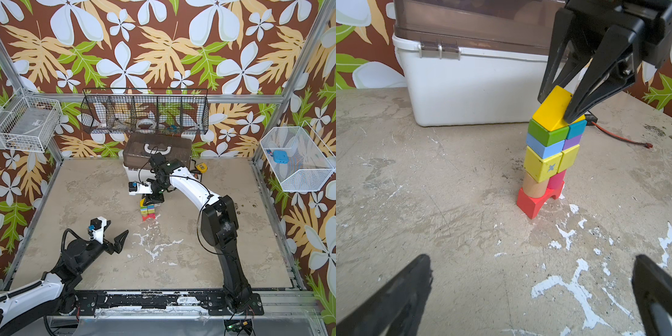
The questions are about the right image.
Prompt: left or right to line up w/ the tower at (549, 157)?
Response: right

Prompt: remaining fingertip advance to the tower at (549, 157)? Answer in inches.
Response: approx. 5.1 in

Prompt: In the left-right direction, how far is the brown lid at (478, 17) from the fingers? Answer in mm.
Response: left 73 mm

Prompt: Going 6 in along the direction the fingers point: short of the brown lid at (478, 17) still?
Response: yep

